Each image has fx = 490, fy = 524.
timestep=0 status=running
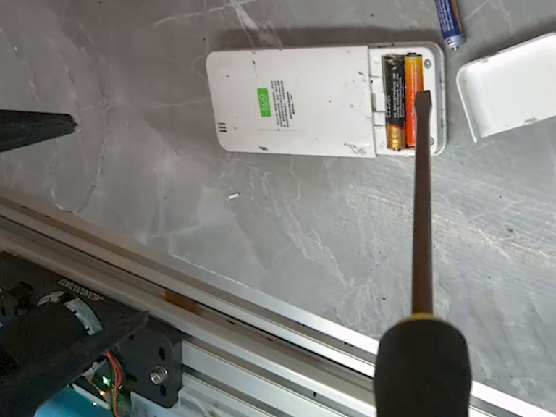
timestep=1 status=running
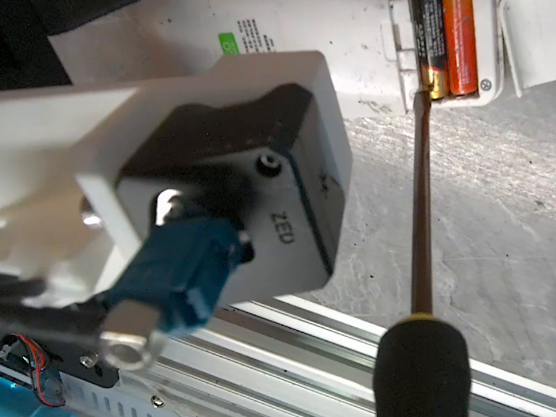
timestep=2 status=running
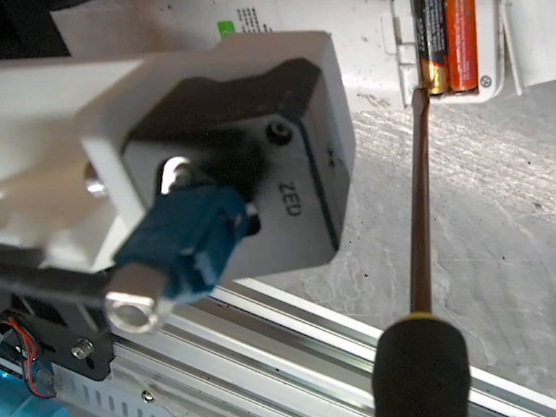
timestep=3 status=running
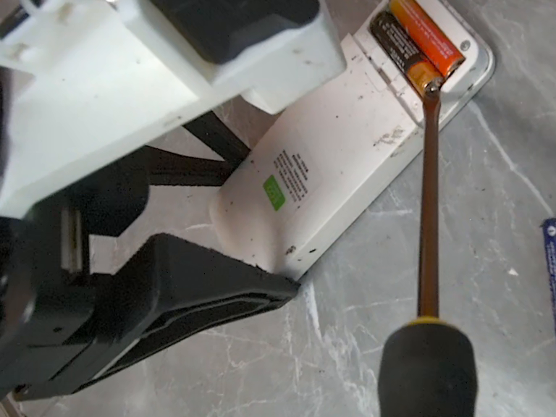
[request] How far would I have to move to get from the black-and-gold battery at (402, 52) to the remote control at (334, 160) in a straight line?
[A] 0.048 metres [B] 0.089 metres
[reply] [A]
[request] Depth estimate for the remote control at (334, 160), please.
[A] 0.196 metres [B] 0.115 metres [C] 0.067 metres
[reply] [A]
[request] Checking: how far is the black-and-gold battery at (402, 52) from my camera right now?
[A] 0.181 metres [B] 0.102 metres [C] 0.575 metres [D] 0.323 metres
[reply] [A]
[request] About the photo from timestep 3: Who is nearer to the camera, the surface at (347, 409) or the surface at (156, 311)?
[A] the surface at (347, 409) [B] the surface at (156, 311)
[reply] [B]
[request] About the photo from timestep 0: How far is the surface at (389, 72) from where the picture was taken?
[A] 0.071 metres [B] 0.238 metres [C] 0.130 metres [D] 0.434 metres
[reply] [B]
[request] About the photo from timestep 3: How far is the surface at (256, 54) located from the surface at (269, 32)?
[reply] 0.006 metres
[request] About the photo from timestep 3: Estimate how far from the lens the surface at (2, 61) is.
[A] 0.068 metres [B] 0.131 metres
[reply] [B]
